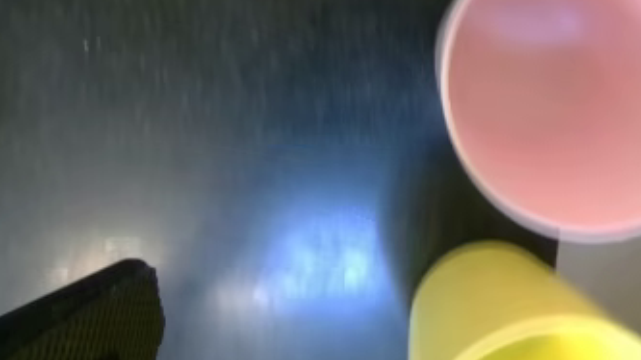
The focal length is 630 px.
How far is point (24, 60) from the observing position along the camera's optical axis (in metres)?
0.212

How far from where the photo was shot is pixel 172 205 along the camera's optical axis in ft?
0.736

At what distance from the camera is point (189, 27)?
0.691 feet

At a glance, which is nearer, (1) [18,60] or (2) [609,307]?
(1) [18,60]

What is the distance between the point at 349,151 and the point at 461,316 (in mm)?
75

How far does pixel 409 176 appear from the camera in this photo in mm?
224

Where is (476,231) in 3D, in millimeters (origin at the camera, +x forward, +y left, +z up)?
(229, -58, -19)

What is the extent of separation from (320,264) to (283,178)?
3.4 centimetres

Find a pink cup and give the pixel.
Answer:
[601, 70]

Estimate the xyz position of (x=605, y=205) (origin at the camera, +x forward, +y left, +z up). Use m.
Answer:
(0.154, -0.074, -0.007)

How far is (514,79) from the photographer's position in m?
0.213

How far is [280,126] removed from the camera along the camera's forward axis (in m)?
0.219

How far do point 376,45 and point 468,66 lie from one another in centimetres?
3.3

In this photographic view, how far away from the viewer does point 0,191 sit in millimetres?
222

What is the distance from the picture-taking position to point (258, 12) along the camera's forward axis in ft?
0.689

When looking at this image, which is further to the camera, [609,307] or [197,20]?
[609,307]

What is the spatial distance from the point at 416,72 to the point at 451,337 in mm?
96
